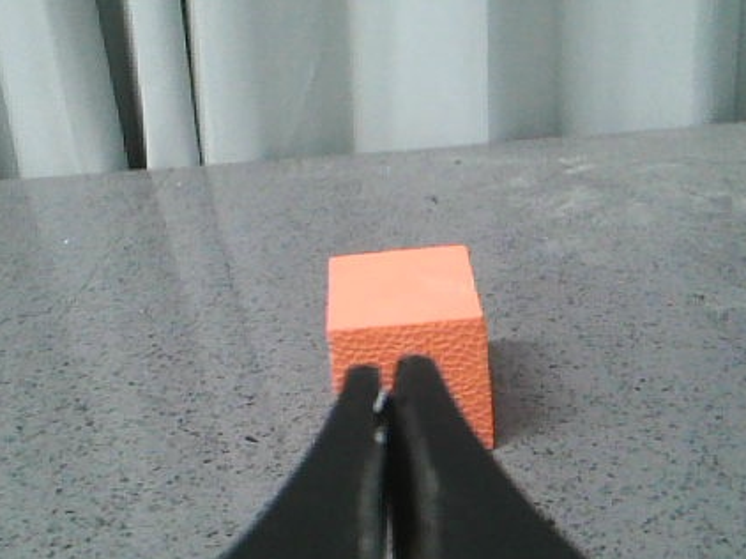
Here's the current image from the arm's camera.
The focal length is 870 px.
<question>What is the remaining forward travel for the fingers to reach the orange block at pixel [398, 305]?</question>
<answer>About 19.4 centimeters, forward only.</answer>
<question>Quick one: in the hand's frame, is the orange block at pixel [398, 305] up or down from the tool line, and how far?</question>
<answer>The gripper should go 8.6 centimeters down.</answer>
